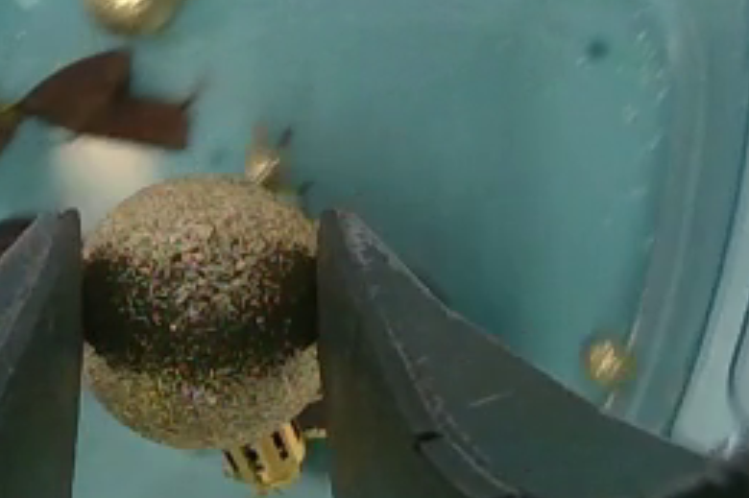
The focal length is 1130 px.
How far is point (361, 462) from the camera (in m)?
0.105
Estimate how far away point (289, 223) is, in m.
0.152
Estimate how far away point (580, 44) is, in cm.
36.3
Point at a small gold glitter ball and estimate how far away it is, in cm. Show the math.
Pixel: (203, 361)
Opposite edges: (201, 177), (201, 447)
Size in the image = 447 - 177 = 270 px
Real size ≈ 3.6 cm
Depth = focal length × real size / size in the image = 1130 × 3.6 / 270 = 15.1 cm
